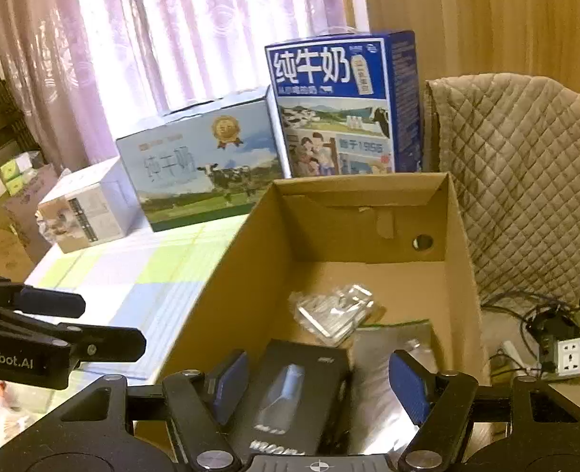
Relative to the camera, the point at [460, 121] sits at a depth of 52.6 cm.
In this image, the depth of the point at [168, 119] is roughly 56.1 cm.
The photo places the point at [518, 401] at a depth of 6.5 cm.
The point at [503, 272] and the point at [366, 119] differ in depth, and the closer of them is the point at [366, 119].
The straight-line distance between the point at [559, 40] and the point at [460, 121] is 28.5 cm.
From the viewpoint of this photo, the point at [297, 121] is 57.3 cm away.
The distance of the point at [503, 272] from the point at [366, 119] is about 45.7 cm.
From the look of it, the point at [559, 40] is 44.2 cm from the camera.
